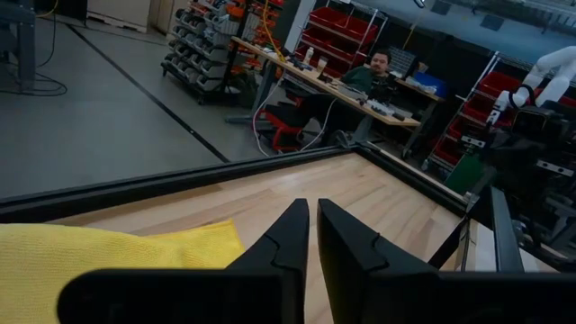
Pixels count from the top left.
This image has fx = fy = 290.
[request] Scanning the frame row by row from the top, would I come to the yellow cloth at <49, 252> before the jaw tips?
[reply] no
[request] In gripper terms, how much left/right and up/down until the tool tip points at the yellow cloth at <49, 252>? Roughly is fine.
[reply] 7 in left, 3 in down
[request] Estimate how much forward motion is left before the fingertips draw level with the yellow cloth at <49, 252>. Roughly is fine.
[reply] 3 in
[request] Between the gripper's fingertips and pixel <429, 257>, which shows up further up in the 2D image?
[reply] the gripper's fingertips
